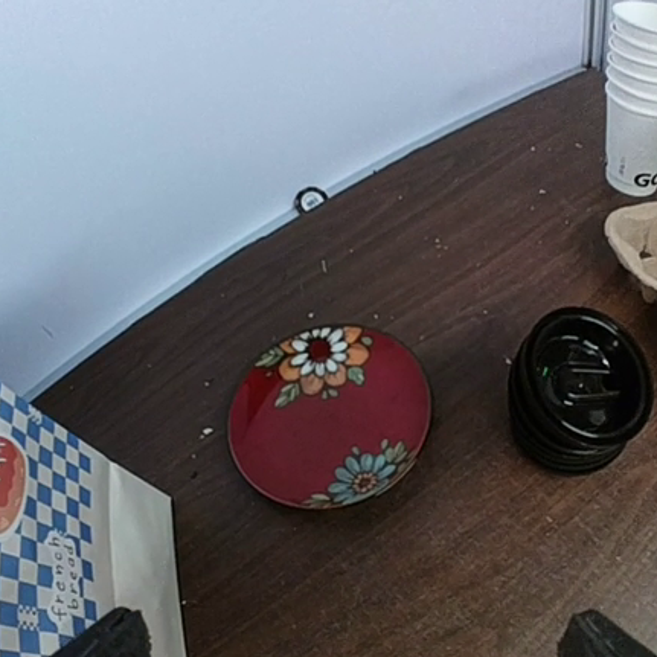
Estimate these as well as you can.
What does the red floral plate at (331, 410) measure across?
a. 8.0 cm
b. 15.5 cm
b
Estimate depth: the red floral plate at (331, 410).
a. 234.4 cm
b. 39.4 cm
c. 129.4 cm
d. 71.4 cm
b
How far is it from the red floral plate at (331, 410) over to the cup at (644, 128)?
a. 74.2 cm
b. 39.5 cm
b
